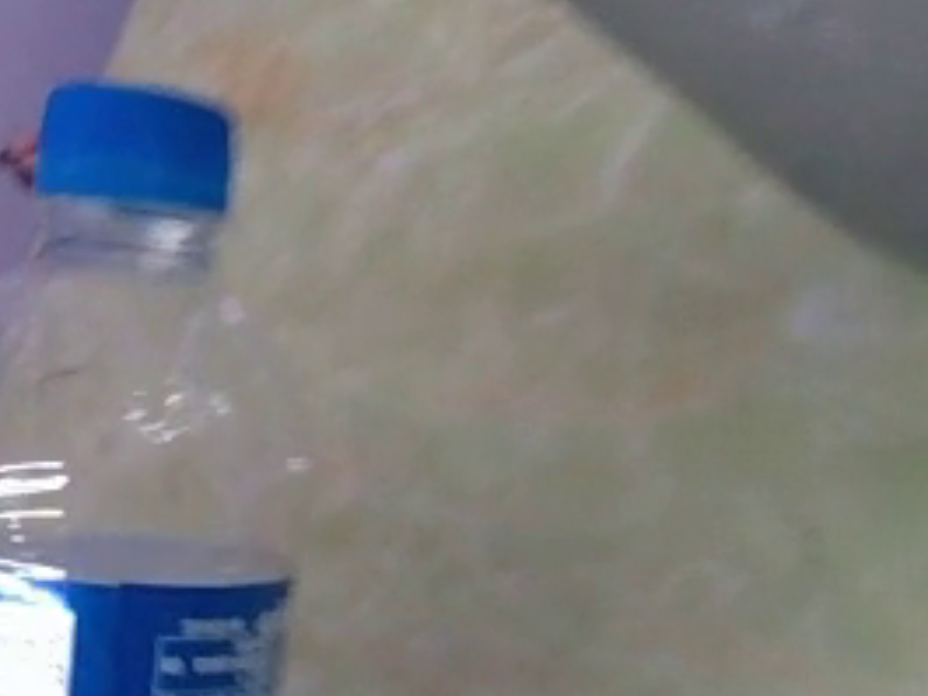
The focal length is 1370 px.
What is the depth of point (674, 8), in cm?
25.4
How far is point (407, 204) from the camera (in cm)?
50.0
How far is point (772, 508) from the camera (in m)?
0.346
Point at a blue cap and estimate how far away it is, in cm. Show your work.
Pixel: (127, 145)
Endpoints: (40, 134), (227, 157)
Apparent size = √((227 - 40)² + (157 - 134)²) = 188 px
Real size ≈ 2.8 cm
Depth = focal length × real size / apparent size = 1370 × 2.8 / 188 = 20.4 cm
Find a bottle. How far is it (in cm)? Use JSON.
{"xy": [99, 557], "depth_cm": 19.6}
